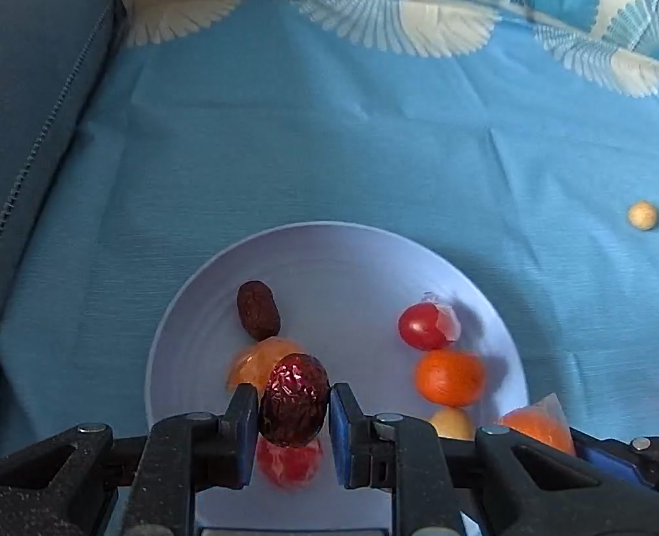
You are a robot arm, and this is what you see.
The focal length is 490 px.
Input: Can you see the cloth? (Y/N)
Output: Y
Input: Using depth, how far is the spot at (x=9, y=33) from the spot at (x=255, y=197)?
Output: ~0.206 metres
Input: Let me know the depth of the red date at (x=293, y=407).
Output: ~0.136 metres
Input: What distance is the pale ball at (x=644, y=216) from the camera at?
Output: ~0.367 metres
